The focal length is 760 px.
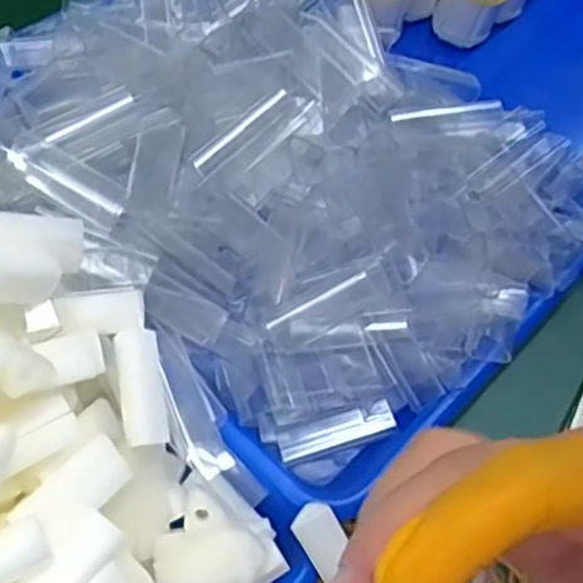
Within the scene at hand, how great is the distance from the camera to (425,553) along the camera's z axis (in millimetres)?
164

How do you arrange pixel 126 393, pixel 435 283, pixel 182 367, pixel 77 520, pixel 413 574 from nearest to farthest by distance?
pixel 413 574 → pixel 77 520 → pixel 126 393 → pixel 182 367 → pixel 435 283

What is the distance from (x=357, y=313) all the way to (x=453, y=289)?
0.049 m

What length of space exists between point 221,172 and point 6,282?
0.119 meters

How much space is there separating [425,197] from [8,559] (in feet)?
0.847

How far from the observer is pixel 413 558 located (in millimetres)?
163

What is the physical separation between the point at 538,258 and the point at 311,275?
12.2cm

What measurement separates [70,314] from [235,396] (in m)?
0.089

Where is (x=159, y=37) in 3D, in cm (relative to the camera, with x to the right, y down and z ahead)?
(-6.6, -12.7, 37.5)

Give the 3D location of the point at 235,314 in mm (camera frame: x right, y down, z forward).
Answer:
(-25, 10, 343)

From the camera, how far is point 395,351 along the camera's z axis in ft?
1.184

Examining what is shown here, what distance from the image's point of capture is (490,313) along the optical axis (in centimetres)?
37.1

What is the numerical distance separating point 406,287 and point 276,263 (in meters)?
0.065

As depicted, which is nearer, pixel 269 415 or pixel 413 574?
pixel 413 574

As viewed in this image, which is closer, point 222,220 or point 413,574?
point 413,574

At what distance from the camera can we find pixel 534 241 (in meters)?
0.401

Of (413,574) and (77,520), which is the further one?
(77,520)

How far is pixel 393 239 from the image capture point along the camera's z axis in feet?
1.222

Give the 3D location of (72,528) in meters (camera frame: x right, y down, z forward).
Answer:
(-0.074, 0.080, 0.257)

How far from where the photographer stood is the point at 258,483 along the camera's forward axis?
1.086 feet

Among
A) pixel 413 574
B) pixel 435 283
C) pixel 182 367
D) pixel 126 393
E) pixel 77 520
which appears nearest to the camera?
pixel 413 574

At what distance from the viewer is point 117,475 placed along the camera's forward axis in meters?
0.276

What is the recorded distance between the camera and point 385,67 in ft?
1.305
